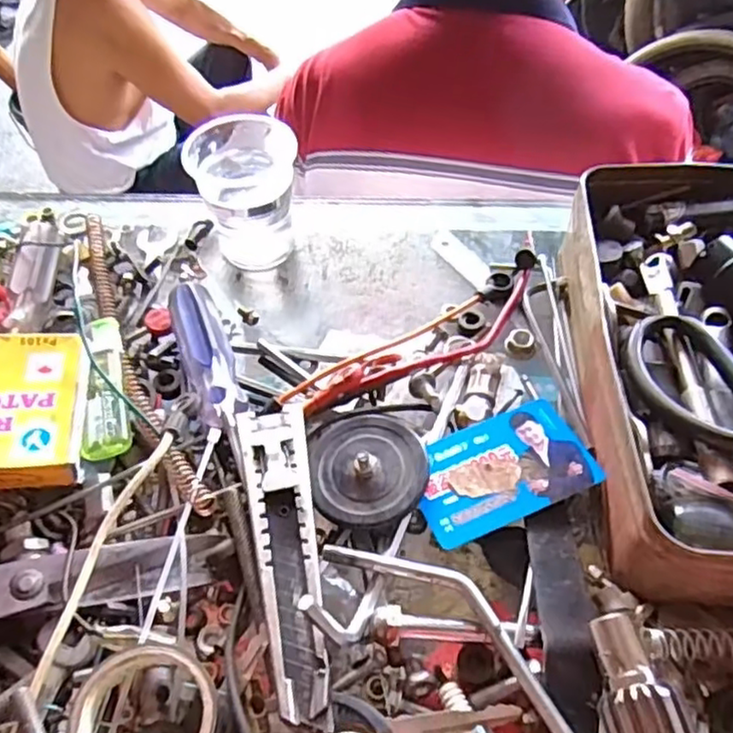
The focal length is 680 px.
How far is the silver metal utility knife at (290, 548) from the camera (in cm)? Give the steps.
Edge pixels: (269, 415), (302, 724)
Physical size across the line of sight: about 13.7 cm
Size in the image = sqrt((302 - 269)^2 + (724 - 415)^2) = 311 px
Depth = focal length * physical size / size in the image = 680 * 13.7 / 311 = 30.0 cm
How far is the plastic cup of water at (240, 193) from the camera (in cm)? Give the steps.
Edge pixels: (241, 114), (242, 270)
Physical size across the line of sight: about 9.8 cm
Size in the image = sqrt((242 - 241)^2 + (270 - 114)^2) = 156 px
Depth = focal length * physical size / size in the image = 680 * 9.8 / 156 = 42.7 cm
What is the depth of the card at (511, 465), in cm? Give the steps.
Edge pixels: (419, 507), (578, 437)
Physical size across the line of sight: about 8.4 cm
Size in the image = sqrt((578 - 419)^2 + (507 - 437)^2) = 174 px
Depth = focal length * physical size / size in the image = 680 * 8.4 / 174 = 32.8 cm
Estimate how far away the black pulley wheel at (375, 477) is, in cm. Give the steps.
Edge pixels: (309, 470), (429, 470)
Physical size across the line of sight: about 5.7 cm
Size in the image = 429 - 309 = 120 px
Depth = focal length * physical size / size in the image = 680 * 5.7 / 120 = 32.3 cm
